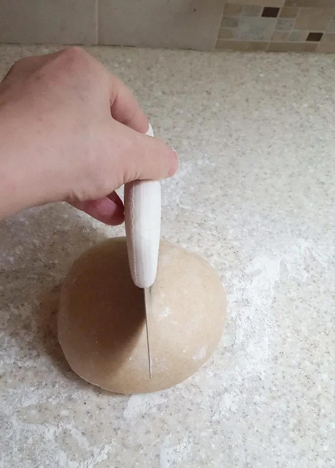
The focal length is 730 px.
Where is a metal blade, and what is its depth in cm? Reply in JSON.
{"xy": [147, 323], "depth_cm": 59.4}
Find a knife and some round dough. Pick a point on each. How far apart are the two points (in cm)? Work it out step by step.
Knife: at (144, 238), depth ≈ 56.2 cm
Round dough: at (123, 318), depth ≈ 61.3 cm
Difference across the image ≈ 7.0 cm
Depth difference = 61.3 − 56.2 = 5.1 cm
Straight-line distance = √(difference across the image² + depth difference²) = √(7.0² + 5.1²) = 8.7 cm
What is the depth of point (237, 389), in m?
0.682
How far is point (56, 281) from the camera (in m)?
0.712
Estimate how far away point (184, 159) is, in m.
0.790
